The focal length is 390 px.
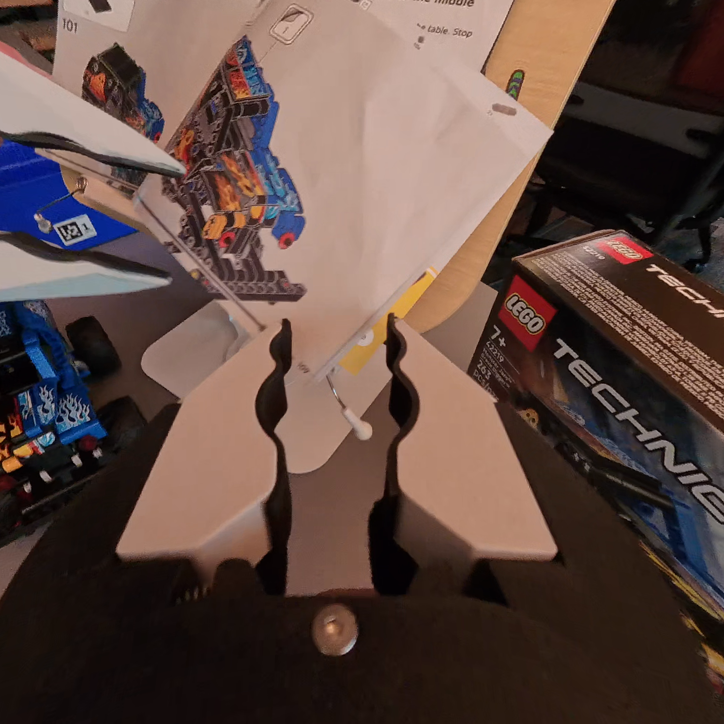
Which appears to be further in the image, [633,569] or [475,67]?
[475,67]

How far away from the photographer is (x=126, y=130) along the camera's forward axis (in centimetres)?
12.6

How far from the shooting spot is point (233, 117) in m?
0.168

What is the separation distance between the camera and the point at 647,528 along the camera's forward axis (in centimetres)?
17.5

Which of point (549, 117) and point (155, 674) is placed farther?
point (549, 117)

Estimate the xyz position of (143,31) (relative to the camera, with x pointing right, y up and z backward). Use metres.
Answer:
(-0.146, 0.219, -0.247)

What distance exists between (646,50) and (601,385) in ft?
3.817

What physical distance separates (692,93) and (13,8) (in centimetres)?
207.1

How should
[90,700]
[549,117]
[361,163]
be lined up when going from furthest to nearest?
1. [549,117]
2. [361,163]
3. [90,700]

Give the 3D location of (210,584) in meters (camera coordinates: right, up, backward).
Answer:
(-0.026, -0.038, -0.065)

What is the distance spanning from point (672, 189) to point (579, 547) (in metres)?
1.288

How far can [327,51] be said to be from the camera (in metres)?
0.158

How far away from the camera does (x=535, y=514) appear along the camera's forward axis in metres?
0.070

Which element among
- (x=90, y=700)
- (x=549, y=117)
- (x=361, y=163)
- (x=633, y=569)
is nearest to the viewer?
(x=90, y=700)

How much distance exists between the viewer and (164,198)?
0.562 feet

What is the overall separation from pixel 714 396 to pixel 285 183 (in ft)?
0.590

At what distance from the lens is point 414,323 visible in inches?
8.06

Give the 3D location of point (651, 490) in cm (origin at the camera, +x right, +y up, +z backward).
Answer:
(11.7, -5.2, -16.7)

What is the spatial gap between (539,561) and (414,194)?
0.417 ft

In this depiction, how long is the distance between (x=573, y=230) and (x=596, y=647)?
2189 mm

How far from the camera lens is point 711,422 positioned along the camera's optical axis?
142mm

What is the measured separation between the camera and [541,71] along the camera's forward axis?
0.184 metres
